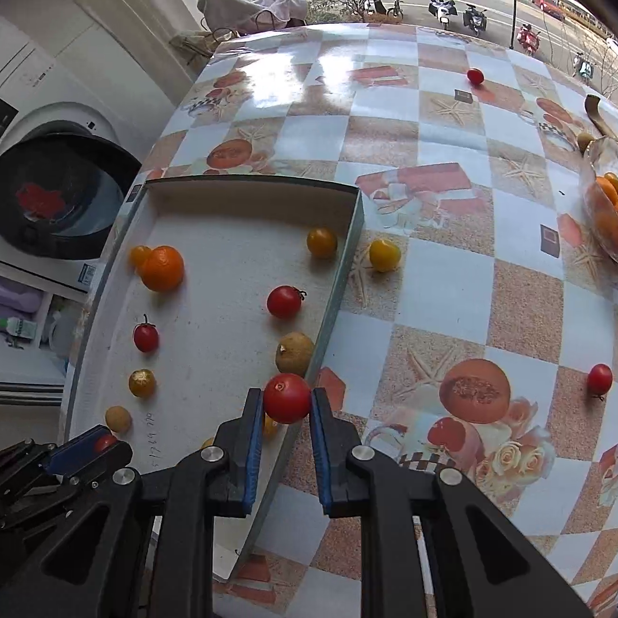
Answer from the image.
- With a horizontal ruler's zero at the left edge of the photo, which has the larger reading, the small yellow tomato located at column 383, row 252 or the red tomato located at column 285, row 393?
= the small yellow tomato
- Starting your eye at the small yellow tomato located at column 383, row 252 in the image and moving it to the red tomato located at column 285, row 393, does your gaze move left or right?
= left
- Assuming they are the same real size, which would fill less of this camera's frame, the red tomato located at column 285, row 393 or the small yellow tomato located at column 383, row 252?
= the small yellow tomato
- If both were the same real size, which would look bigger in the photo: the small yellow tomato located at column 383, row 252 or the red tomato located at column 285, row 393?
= the red tomato
